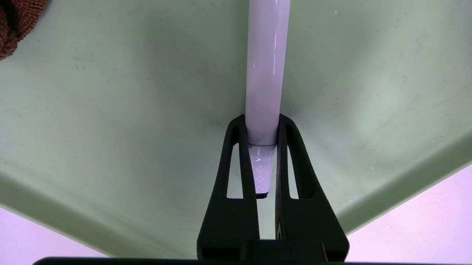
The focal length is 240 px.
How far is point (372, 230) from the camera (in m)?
0.168
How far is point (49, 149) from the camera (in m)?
0.120
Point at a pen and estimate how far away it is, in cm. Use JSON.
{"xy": [263, 91], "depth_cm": 10.1}
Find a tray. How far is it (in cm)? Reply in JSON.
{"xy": [111, 129], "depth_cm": 11.6}
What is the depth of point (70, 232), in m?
0.141
